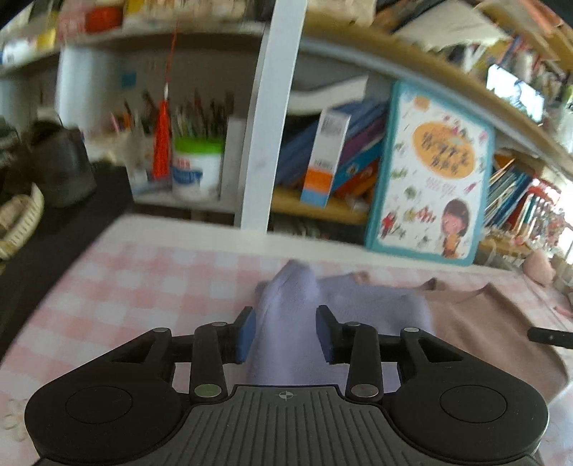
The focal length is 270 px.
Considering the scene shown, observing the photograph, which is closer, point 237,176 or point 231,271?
point 231,271

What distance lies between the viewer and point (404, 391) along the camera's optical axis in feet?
0.184

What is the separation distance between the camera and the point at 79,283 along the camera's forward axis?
0.215m

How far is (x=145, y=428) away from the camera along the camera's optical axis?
42 millimetres

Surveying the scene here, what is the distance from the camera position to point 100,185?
29.2 centimetres

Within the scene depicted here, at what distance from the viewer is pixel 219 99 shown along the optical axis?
0.499 meters

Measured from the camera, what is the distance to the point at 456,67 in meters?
0.280

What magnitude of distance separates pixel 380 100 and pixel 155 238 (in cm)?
41.0

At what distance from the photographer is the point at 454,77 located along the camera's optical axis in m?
0.305

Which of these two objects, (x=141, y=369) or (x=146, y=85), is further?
(x=146, y=85)

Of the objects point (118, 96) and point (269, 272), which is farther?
point (118, 96)

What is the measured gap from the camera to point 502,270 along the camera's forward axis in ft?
1.467

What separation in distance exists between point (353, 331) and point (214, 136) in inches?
18.63

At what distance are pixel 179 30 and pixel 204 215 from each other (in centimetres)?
31.7

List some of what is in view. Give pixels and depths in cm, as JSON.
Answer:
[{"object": "garment", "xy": [376, 308], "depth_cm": 23.4}, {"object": "bookshelf", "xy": [258, 125], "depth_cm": 31.2}, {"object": "checked table", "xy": [143, 286], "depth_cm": 24.0}]

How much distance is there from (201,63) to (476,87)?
55.7cm

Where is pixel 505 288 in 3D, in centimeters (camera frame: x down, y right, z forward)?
(7.8, 41.9, 38.3)

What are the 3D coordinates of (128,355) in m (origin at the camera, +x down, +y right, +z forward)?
(0.036, -0.053, 0.072)
